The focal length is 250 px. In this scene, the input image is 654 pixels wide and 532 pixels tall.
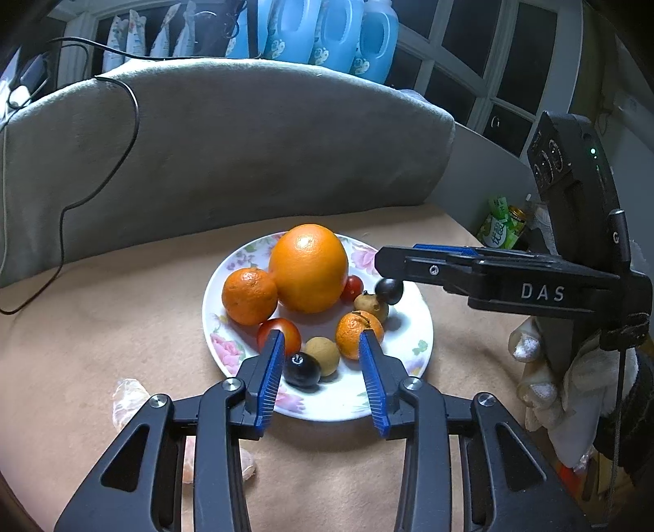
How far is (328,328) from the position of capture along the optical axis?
0.204 meters

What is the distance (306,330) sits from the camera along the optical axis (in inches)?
7.83

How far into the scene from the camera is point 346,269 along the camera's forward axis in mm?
190

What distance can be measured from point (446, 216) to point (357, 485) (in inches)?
16.62

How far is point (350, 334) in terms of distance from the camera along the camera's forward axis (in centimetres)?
17.2

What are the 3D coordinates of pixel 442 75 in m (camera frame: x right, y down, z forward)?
(0.688, -1.124, 0.995)

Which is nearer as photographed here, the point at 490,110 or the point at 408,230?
the point at 408,230

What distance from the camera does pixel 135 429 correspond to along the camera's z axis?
0.049 m

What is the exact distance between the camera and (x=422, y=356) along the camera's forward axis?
16.6 cm

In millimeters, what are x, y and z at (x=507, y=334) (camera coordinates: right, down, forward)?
(218, 74, 232)

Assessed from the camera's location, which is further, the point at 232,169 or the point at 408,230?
the point at 408,230

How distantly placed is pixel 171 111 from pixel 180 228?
5.15 inches

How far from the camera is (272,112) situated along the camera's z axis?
0.686 ft

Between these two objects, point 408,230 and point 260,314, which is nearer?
point 260,314

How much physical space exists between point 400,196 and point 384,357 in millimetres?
340

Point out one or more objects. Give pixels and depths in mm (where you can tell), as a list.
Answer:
- black cable [119,164]
- red tomato [285,328]
- grey cushion [245,143]: 220 mm
- cherry tomato [353,288]: 216 mm
- smaller mandarin [356,331]
- floral white plate [413,326]: 193 mm

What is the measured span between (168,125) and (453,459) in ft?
1.184

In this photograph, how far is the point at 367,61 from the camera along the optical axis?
0.409m
